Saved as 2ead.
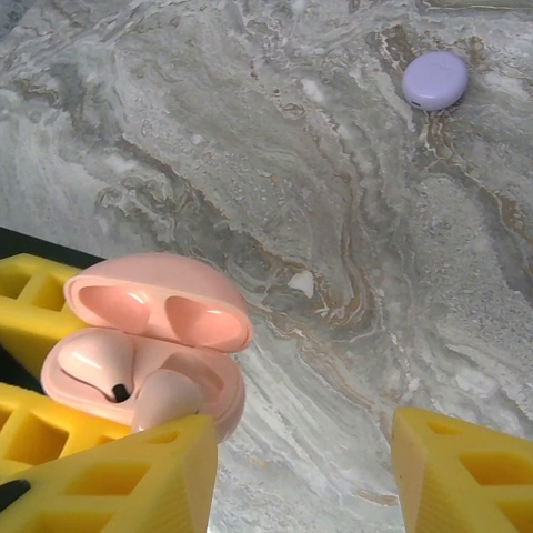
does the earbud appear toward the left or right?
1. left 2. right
1. left
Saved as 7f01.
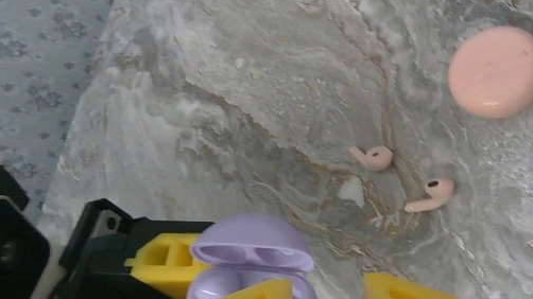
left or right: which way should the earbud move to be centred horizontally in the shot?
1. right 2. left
2. left
